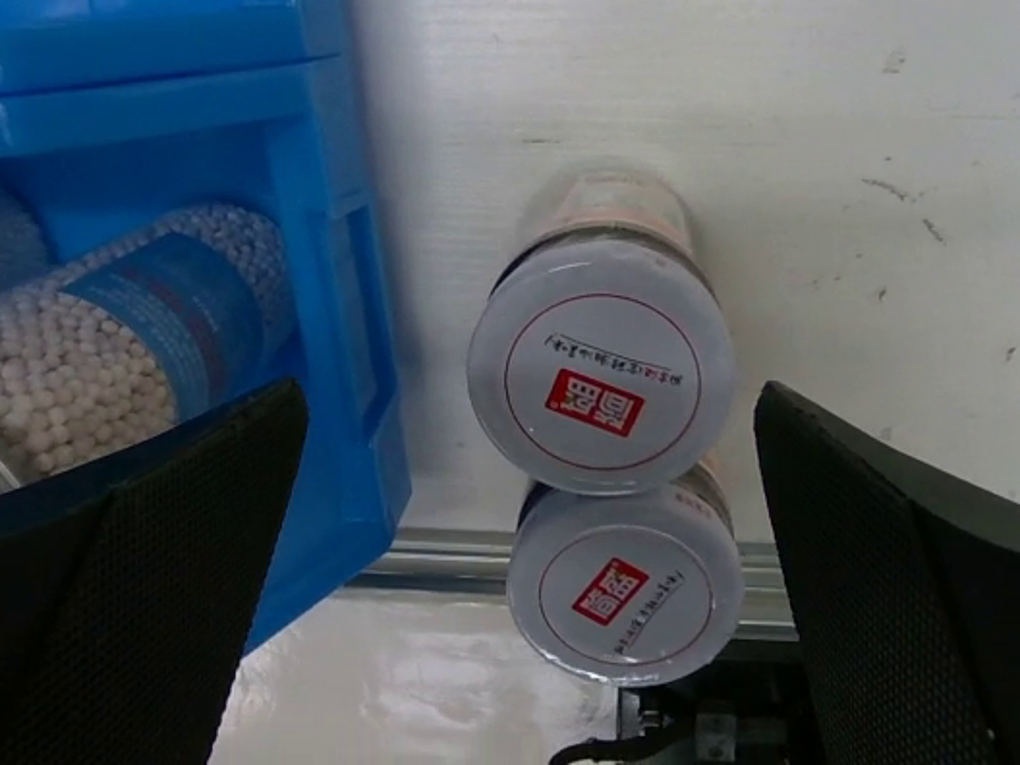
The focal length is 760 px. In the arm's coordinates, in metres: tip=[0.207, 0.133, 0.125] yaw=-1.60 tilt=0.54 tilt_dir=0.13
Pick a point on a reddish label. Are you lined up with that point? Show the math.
Reddish label: at (580, 396)
Going straight down, the gripper lands at: (541, 354)
Error right in the picture ≈ 0.008 m
Error up in the picture ≈ -0.010 m
Picture right, in the arm's axes = (cos(yaw), sin(yaw)) = (cos(-1.60), sin(-1.60)) = (-0.029, -1.000)
Picture up, in the arm's axes = (-sin(yaw), cos(yaw)) = (1.000, -0.029)
Move = error right × picture right + error up × picture up = 0.008 × (-0.029, -1.000) + (-0.010) × (1.000, -0.029) = (-0.010, -0.008) m
Target = tip + move = (0.207, 0.133) + (-0.010, -0.008) = (0.197, 0.125) m
Length of the move = √((-0.010)² + (-0.008)²) = 0.013 m
Lined up (within 0.02 m)? 0.013 < 0.02, so yes
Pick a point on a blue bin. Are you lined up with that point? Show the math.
Blue bin: at (300, 170)
Going straight down, the gripper lands at: (541, 354)
Error right in the picture ≈ -0.068 m
Error up in the picture ≈ 0.033 m
Picture right, in the arm's axes = (cos(yaw), sin(yaw)) = (cos(-1.60), sin(-1.60)) = (-0.029, -1.000)
Picture up, in the arm's axes = (-sin(yaw), cos(yaw)) = (1.000, -0.029)
Move = error right × picture right + error up × picture up = -0.068 × (-0.029, -1.000) + 0.033 × (1.000, -0.029) = (0.035, 0.067) m
Target = tip + move = (0.207, 0.133) + (0.035, 0.067) = (0.242, 0.200) m
Length of the move = √(0.035² + 0.067²) = 0.076 m
Lined up (within 0.02 m)? 0.076 ≥ 0.02, so no
